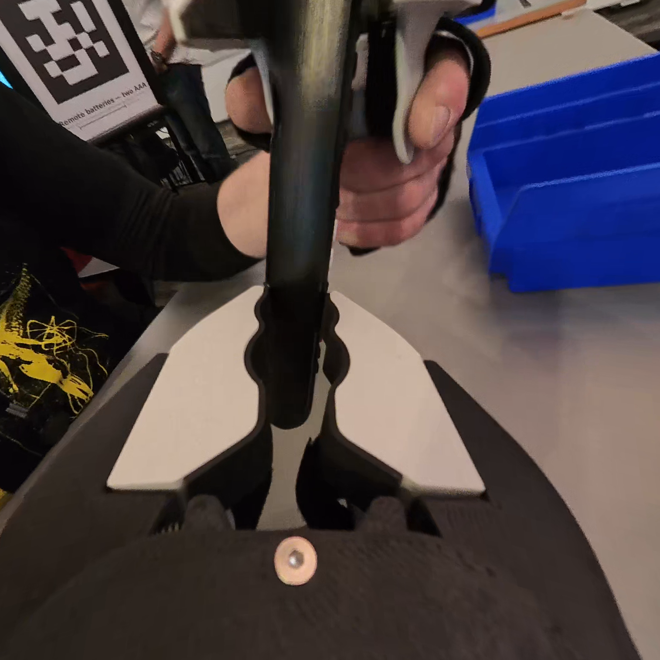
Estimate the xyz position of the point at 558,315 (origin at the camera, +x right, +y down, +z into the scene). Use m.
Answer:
(0.172, -0.013, 0.287)

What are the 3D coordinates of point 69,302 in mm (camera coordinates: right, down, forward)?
(-272, -30, 338)

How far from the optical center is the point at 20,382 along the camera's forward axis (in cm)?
28.2

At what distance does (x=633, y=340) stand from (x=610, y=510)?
4.84 inches

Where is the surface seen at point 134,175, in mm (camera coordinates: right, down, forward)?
(-206, -164, 341)

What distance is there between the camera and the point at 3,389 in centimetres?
27.0

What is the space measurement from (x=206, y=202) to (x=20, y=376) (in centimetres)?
22.3

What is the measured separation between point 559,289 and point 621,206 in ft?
0.255

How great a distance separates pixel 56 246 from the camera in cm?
33.8

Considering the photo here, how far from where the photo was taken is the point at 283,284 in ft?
0.388

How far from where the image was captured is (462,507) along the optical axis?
0.064m

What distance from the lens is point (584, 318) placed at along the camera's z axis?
28.0 centimetres

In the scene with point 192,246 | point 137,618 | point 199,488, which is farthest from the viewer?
point 192,246

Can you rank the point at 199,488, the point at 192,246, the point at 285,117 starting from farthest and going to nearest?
1. the point at 192,246
2. the point at 285,117
3. the point at 199,488

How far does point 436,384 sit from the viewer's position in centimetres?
8.9

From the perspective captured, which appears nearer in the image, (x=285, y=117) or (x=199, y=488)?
(x=199, y=488)

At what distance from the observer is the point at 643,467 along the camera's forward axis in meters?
0.206

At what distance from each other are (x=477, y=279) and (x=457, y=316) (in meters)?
0.052

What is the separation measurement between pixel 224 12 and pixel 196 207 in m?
0.246

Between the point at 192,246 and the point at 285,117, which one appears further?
the point at 192,246

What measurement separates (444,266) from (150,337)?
33.4 centimetres

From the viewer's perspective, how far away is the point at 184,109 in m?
1.773
